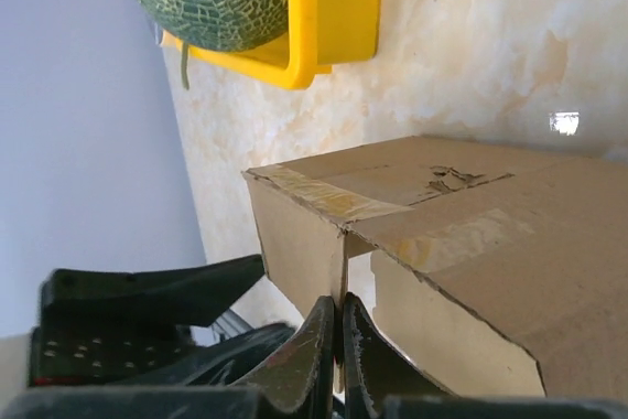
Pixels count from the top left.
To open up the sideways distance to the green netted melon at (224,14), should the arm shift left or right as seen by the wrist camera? right
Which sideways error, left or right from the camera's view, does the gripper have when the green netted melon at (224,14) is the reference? right
